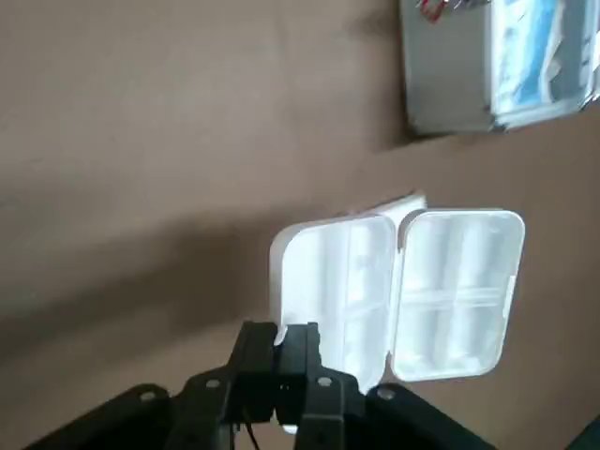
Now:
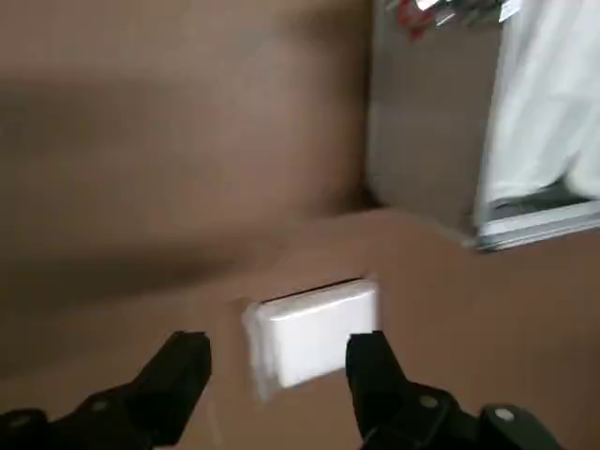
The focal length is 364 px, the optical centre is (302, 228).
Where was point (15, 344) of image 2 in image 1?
[214, 248]
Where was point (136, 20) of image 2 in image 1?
[277, 31]
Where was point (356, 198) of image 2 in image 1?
[403, 136]
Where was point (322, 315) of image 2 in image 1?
[395, 216]
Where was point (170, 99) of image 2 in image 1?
[295, 77]
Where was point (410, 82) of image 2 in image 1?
[434, 47]
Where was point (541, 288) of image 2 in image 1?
[531, 200]
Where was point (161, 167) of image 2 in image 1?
[292, 120]
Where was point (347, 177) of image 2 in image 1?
[395, 121]
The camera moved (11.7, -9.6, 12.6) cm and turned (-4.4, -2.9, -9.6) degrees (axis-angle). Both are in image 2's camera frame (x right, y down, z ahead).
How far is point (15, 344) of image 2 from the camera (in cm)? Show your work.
Same point in image 1: (214, 248)
Lens distortion: small
With the camera's turn undone = (214, 248) rotated by (4.4, 2.9, 9.6) degrees = (233, 207)
Shift in x = 233 - 15 = 218 px
Pixels from centre = 233 - 302 = -69 px
Depth = (focal length · move right - pixels from centre · move ahead) / shift = (364 · 11.7 - (-69) · 12.6) / 218 = (4258.8 - (-869.4)) / 218 = 5128.2 / 218 = 23.5 cm
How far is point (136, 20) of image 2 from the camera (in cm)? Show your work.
Same point in image 1: (277, 31)
Lens distortion: small
With the camera's turn undone = (277, 31) rotated by (4.4, 2.9, 9.6) degrees = (332, -7)
Shift in x = 332 - 136 = 196 px
Pixels from centre = 332 - 302 = 30 px
Depth = (focal length · move right - pixels from centre · move ahead) / shift = (364 · 11.7 - 30 · 12.6) / 196 = (4258.8 - 378) / 196 = 3880.8 / 196 = 19.8 cm
